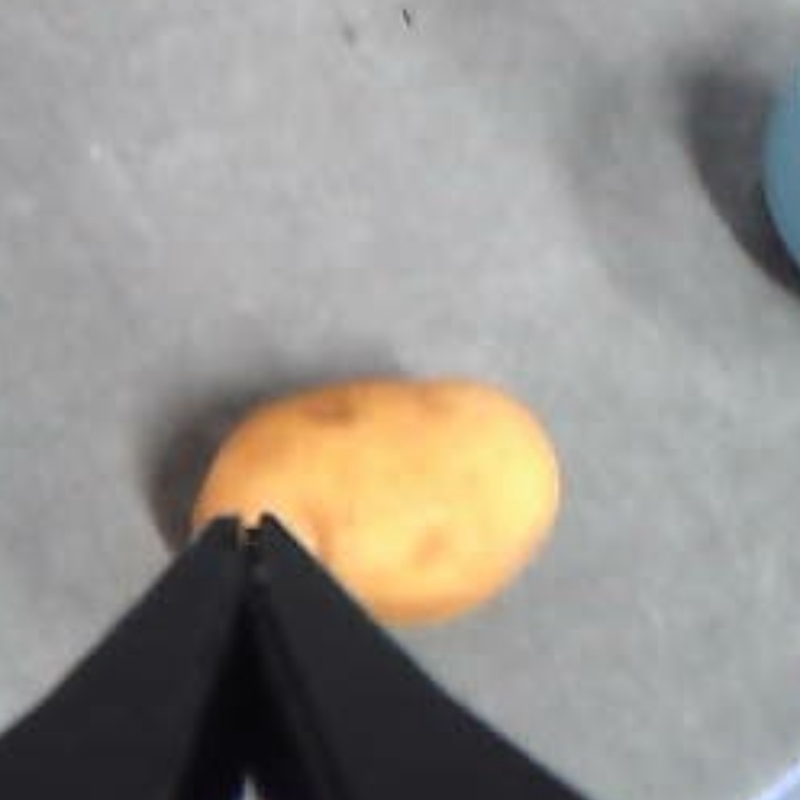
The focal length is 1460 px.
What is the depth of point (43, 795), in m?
0.084
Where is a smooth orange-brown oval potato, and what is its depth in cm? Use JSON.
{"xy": [417, 485], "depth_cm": 35.5}
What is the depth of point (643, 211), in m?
0.483
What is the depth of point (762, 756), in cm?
41.1
